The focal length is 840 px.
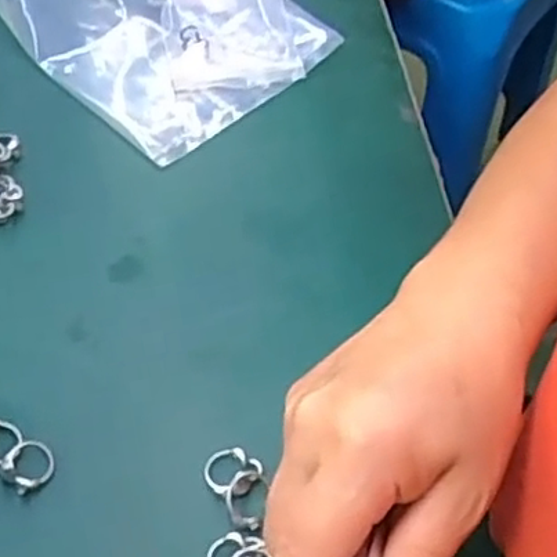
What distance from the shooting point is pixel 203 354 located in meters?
0.401

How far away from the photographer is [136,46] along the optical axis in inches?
20.90

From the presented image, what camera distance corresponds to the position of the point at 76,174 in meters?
0.467

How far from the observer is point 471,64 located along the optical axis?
969 millimetres

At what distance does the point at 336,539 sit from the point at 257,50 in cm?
35.0

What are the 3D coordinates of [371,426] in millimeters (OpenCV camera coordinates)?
(28, 45, 255)

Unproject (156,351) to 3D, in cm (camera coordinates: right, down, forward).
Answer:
(-5.9, 3.5, 40.0)

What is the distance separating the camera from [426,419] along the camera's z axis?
25.8cm

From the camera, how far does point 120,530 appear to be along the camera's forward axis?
35.3 cm

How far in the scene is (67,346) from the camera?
1.317 ft

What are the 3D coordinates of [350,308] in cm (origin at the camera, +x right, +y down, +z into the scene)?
(3.5, 1.5, 42.0)

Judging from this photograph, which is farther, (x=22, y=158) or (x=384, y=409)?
(x=22, y=158)

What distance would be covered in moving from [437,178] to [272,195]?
0.306 ft

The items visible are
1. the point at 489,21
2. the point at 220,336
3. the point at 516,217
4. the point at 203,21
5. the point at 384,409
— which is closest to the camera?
the point at 384,409

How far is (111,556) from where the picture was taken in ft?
1.136

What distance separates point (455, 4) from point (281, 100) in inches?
20.91

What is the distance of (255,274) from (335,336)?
2.10 inches

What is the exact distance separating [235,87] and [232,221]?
0.101 m

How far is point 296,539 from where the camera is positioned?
25.6 cm

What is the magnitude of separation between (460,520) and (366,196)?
22.7 cm

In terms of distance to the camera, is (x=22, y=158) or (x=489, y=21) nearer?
(x=22, y=158)

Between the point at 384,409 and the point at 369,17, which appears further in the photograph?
the point at 369,17

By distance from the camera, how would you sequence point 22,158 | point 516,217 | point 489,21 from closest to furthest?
1. point 516,217
2. point 22,158
3. point 489,21
